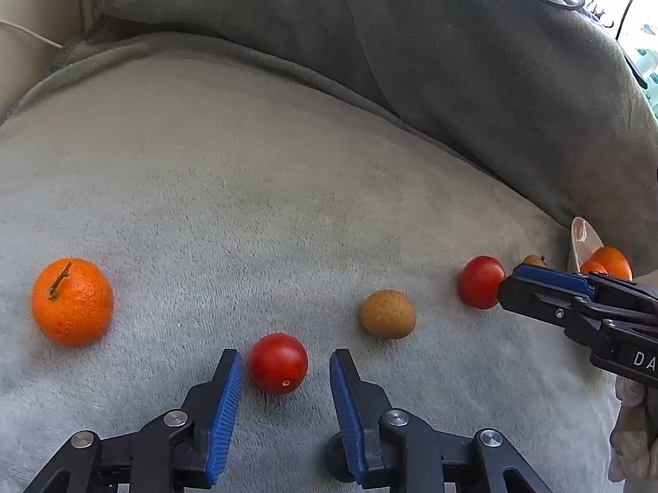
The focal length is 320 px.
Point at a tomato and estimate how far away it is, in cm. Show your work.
Pixel: (279, 360)
Edges: (278, 333), (278, 394)
Apparent size = 394 − 333 = 61 px
Actual size ≈ 2.5 cm
Distance from the camera = focal length × actual size / apparent size = 320 × 2.5 / 61 = 13.1 cm
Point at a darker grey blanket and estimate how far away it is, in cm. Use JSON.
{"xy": [417, 22], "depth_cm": 14.6}
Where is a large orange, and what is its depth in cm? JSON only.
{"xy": [73, 299], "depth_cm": 9.9}
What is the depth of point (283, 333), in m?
0.133
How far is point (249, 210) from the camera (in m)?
0.163
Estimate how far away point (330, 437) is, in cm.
13.1
